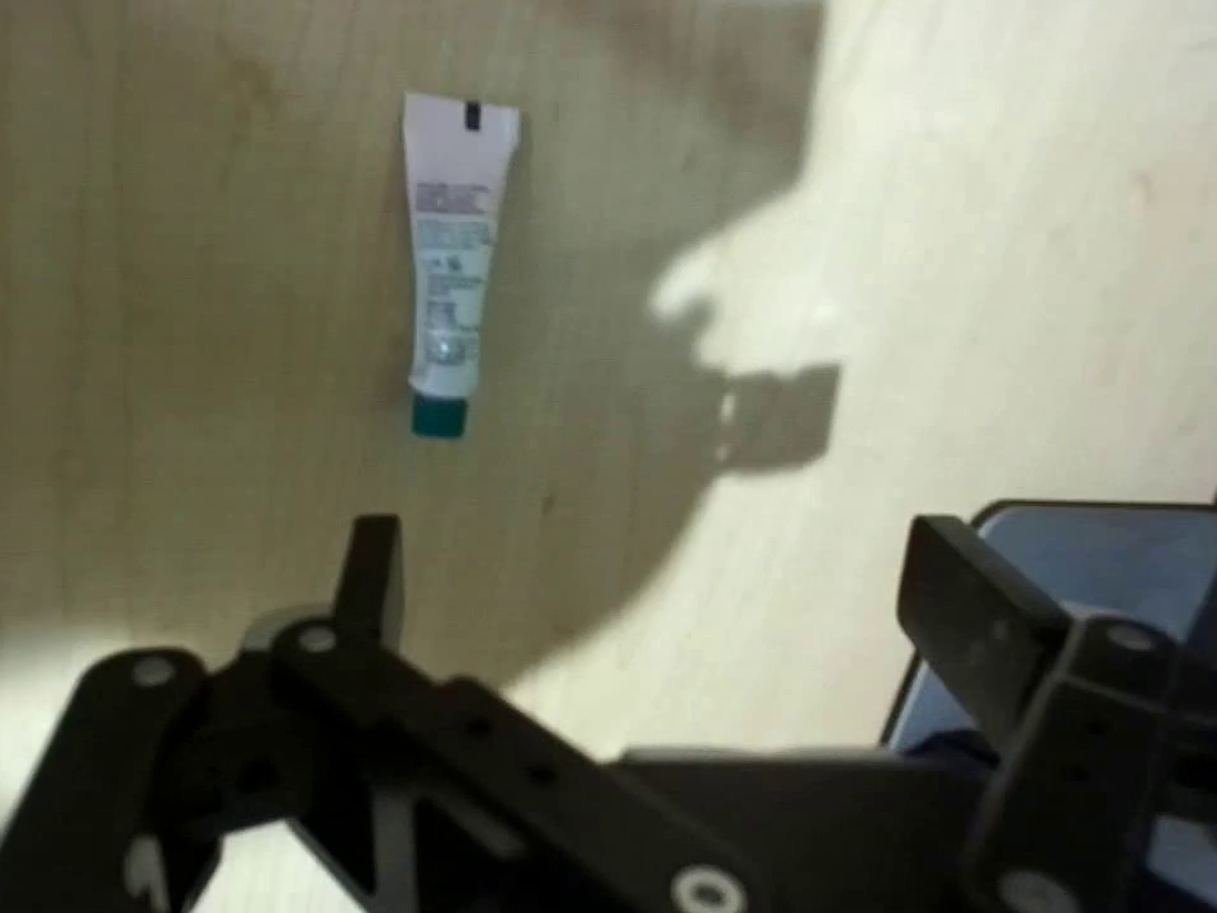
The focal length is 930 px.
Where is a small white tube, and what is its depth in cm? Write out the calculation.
Position in the image: (463, 135)
Opposite edges: (431, 437), (464, 101)
Size in pixels = √((464 − 431)² + (437 − 101)²) = 338 px
Physical size ≈ 7.0 cm
Depth = focal length × physical size / size in pixels = 930 × 7.0 / 338 = 19.3 cm
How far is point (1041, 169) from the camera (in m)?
0.271
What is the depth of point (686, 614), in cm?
27.4
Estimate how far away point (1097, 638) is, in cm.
11.7
